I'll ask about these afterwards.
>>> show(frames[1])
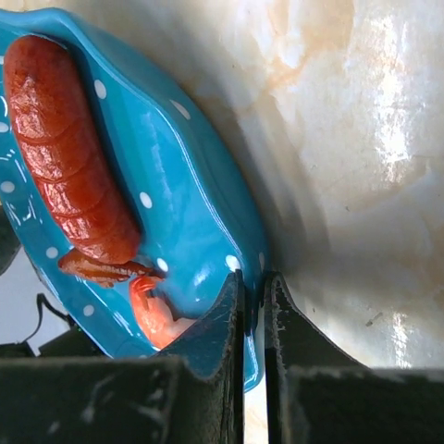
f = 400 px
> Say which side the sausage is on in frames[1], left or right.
left
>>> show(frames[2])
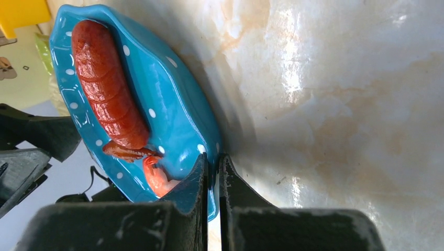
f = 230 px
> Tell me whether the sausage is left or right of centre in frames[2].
left
